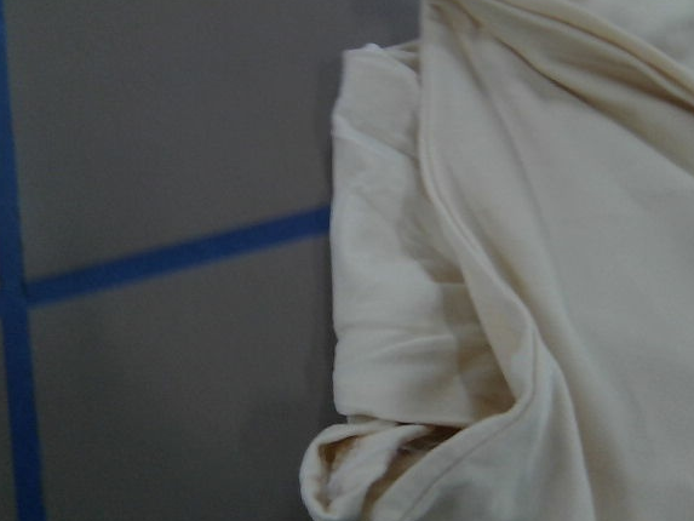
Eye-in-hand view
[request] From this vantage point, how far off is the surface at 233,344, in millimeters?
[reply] 198mm
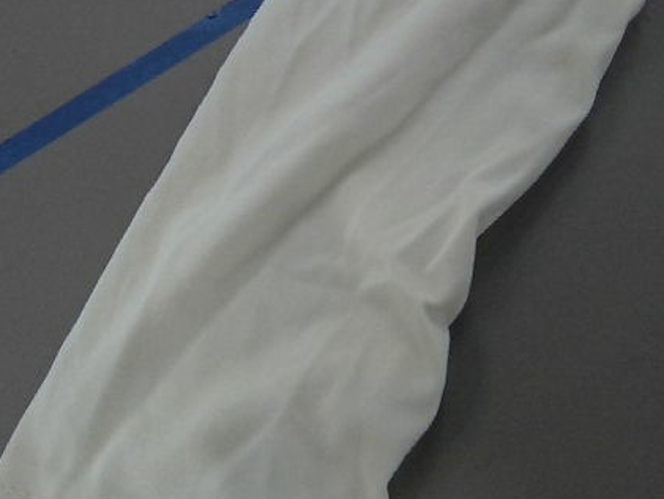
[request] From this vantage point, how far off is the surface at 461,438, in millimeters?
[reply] 194mm
